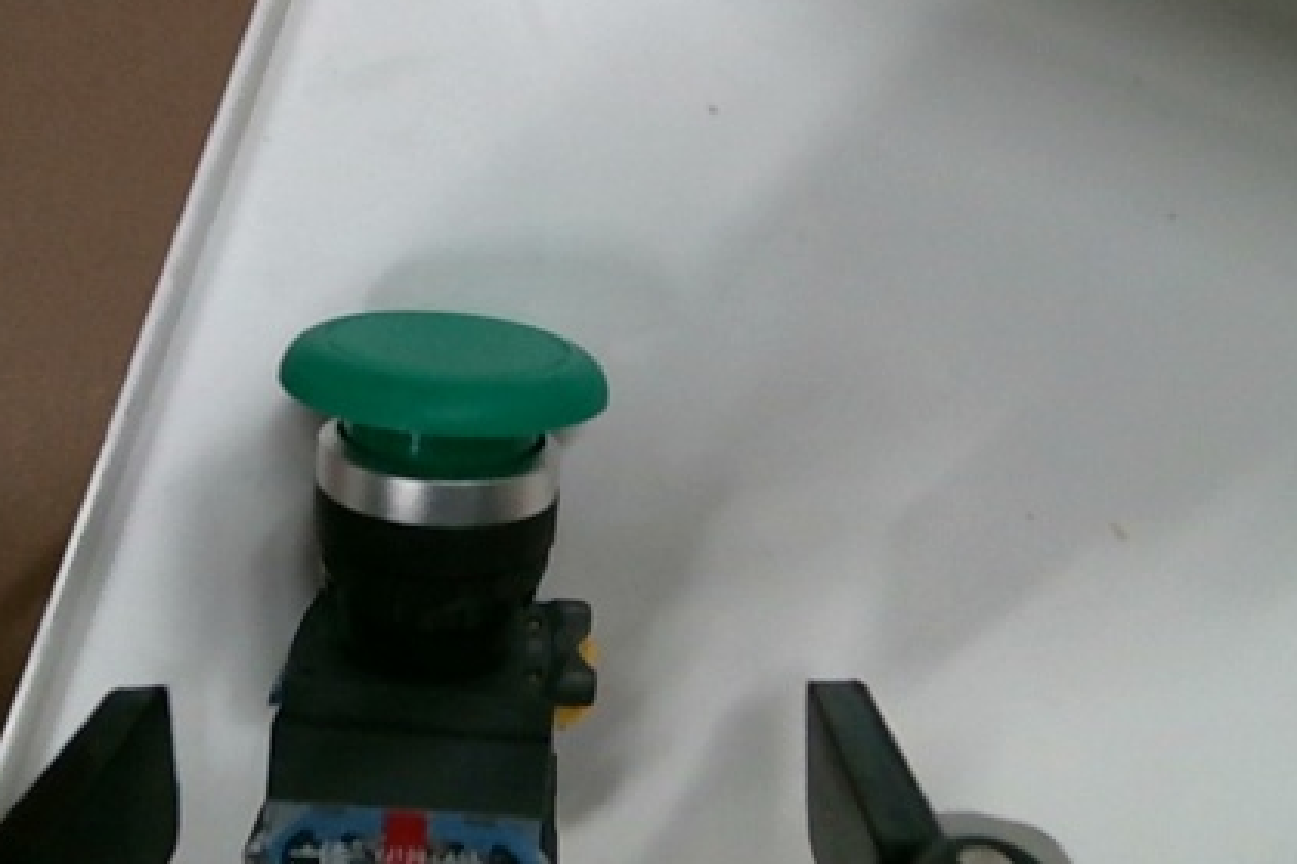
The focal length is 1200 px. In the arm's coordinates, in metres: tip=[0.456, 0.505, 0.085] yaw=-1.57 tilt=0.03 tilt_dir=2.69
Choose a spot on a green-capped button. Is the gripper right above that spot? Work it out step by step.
Green-capped button: pixel (434, 555)
Going straight down, the gripper lands at: (488, 716)
Offset right in the picture: about -0.008 m
Offset up in the picture: about 0.020 m
Picture right, in the arm's axes = (cos(yaw), sin(yaw)) = (cos(-1.57), sin(-1.57)) = (0.001, -1.000)
Picture up, in the arm's axes = (-sin(yaw), cos(yaw)) = (1.000, 0.001)
Move = offset right * picture right + offset up * picture up = -0.008 * (0.001, -1.000) + 0.020 * (1.000, 0.001) = (0.020, 0.008) m
New position = tip + move = (0.456, 0.505) + (0.020, 0.008) = (0.476, 0.513) m
Distance to move = sqrt(0.020^2 + 0.008^2) = 0.022 m
Lined up (within 0.02 m)? 0.022 >= 0.02, so no
